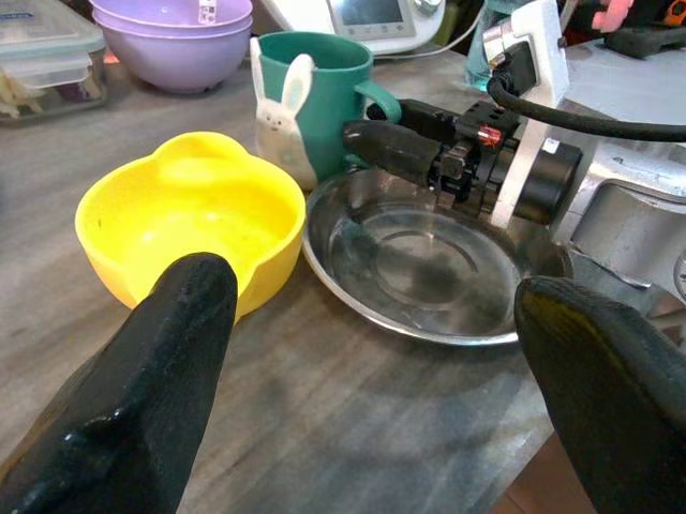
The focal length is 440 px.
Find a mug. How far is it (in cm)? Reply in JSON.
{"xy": [311, 75], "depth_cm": 25.7}
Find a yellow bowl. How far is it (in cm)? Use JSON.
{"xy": [198, 195], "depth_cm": 26.2}
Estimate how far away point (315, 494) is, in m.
0.180
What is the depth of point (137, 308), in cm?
7.4
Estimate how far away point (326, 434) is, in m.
0.199
